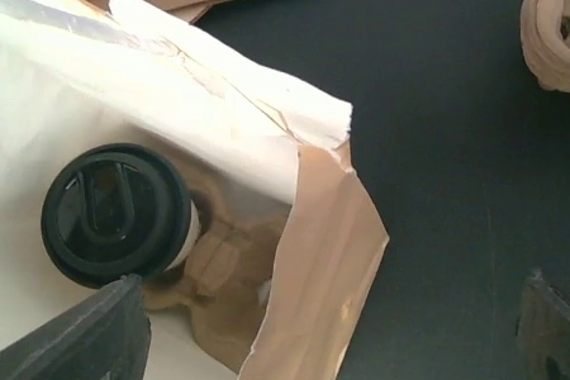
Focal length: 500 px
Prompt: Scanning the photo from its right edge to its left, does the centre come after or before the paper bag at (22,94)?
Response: before

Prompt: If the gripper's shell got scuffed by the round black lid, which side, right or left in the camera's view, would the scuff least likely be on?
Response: right

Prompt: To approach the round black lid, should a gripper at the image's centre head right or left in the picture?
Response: left

